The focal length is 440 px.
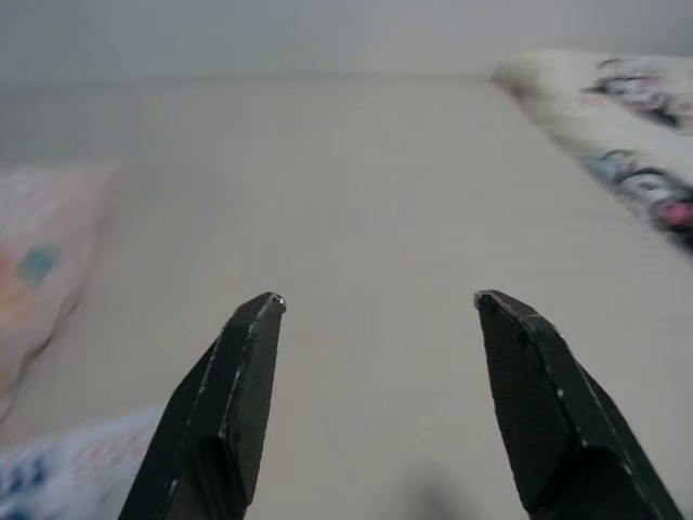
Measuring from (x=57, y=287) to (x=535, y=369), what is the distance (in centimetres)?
52.7

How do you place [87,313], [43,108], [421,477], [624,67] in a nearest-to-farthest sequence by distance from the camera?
[421,477] < [87,313] < [43,108] < [624,67]

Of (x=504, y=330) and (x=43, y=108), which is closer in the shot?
(x=504, y=330)

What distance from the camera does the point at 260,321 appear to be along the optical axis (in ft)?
0.30

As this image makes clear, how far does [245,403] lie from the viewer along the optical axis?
7.8cm

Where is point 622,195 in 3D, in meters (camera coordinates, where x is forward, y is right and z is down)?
(0.641, 0.396, -0.092)

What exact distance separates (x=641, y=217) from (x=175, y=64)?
0.84m

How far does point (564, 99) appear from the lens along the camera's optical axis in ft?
2.86

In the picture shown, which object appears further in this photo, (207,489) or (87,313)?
(87,313)

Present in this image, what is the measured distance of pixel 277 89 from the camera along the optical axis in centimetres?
81.6

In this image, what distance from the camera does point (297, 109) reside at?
78.0 centimetres

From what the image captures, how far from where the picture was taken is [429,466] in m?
0.36

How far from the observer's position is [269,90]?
81.3cm

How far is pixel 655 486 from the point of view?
6.2 centimetres

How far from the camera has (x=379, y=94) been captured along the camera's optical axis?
32.21 inches

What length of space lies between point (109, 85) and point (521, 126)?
772 mm

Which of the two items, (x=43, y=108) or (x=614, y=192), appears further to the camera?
(x=43, y=108)

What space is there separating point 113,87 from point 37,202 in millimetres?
443

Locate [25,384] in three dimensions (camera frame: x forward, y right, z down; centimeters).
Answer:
(41.9, -31.0, 12.0)

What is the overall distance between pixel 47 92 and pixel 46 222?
0.49 meters

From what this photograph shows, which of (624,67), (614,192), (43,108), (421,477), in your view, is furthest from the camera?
(624,67)

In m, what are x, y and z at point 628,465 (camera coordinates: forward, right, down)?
(0.063, 0.040, 0.030)

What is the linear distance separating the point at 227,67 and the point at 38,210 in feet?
1.72
